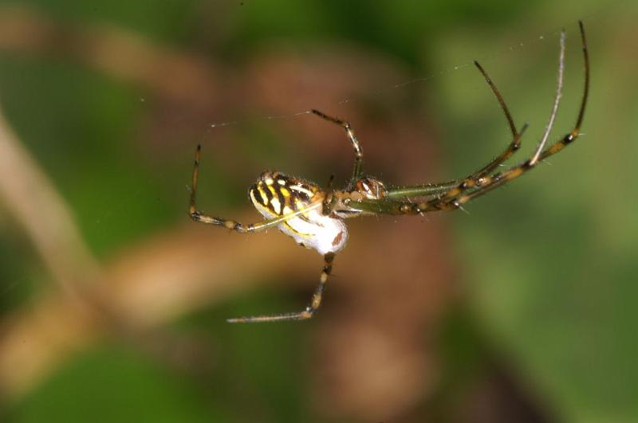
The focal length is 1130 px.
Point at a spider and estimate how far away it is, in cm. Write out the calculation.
Pixel: (377, 197)
Endpoints: (192, 219), (584, 107)
Span in pixels = √((584 − 192)² + (219 − 107)²) = 408 px
Real span ≈ 2.6 cm
Distance from the camera = focal length × real span ÷ span in pixels = 1130 × 2.6 ÷ 408 = 7.2 cm
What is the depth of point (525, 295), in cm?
7.5
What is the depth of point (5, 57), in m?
0.097
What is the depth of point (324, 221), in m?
0.073
